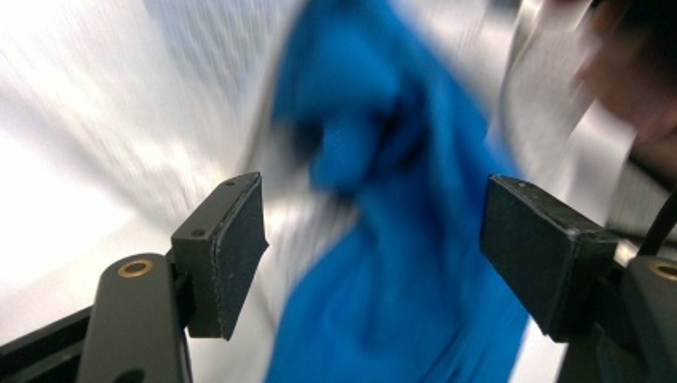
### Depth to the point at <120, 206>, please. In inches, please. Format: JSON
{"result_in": 5.6}

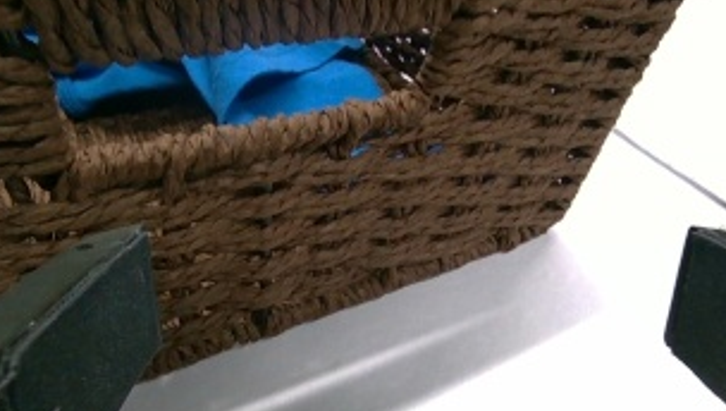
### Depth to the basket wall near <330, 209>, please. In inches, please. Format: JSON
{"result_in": 5.6}

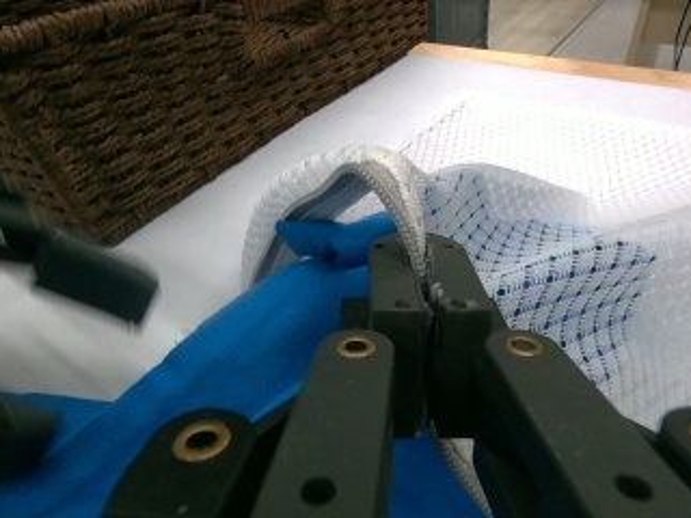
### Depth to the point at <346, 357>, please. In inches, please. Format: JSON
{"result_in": 2.8}

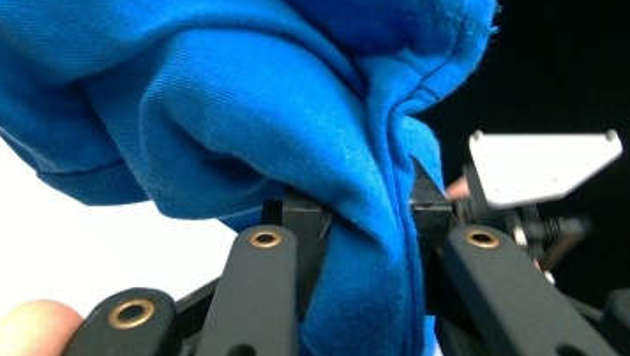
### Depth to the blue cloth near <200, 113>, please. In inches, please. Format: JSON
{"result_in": 3.3}

